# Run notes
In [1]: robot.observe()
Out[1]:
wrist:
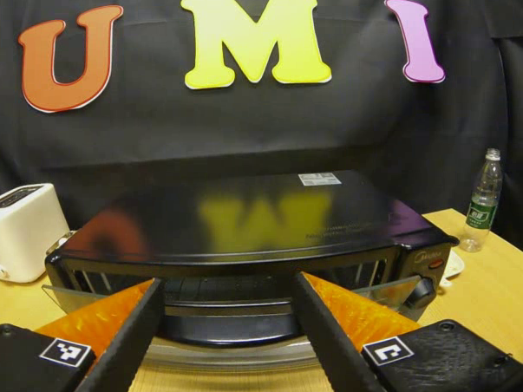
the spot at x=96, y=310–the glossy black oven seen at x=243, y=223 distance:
14.0 cm
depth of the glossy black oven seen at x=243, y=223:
22.1 cm
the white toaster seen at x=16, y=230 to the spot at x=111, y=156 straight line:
27.8 cm
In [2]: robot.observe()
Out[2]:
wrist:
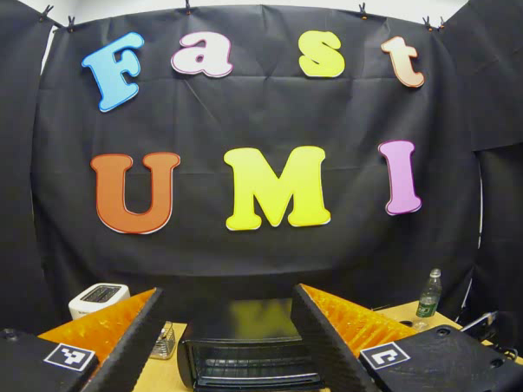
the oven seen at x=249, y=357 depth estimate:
52.6 cm
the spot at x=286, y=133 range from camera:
88.0 cm
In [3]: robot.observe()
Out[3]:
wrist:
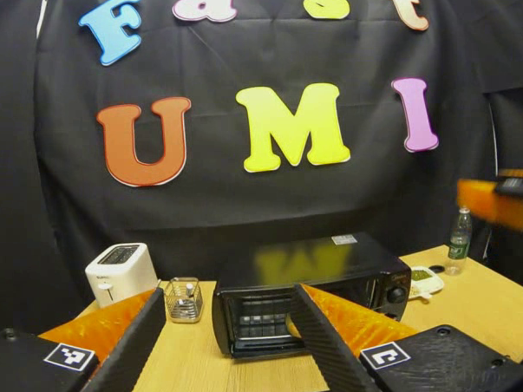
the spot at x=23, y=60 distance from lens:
53.4 cm
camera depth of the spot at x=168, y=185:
77.2 cm
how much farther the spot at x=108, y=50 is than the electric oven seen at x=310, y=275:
28.8 cm
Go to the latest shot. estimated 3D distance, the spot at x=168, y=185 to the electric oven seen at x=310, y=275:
52.8 cm
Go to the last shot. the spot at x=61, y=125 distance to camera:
67.7 cm
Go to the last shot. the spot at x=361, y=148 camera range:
80.5 cm
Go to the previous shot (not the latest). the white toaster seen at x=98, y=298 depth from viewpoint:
57.1 cm
